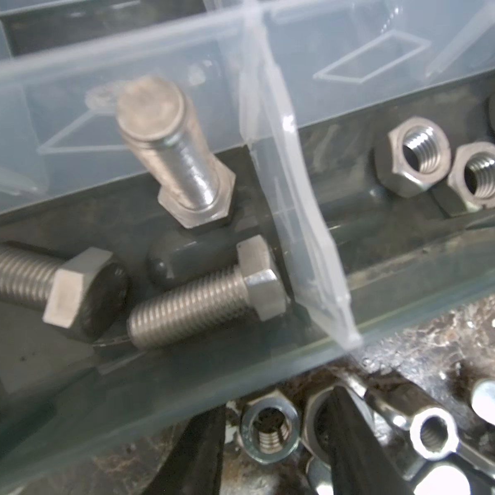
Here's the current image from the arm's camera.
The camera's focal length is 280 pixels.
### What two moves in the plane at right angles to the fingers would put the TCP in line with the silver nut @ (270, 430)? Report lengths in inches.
left: 0.0; down: 0.5

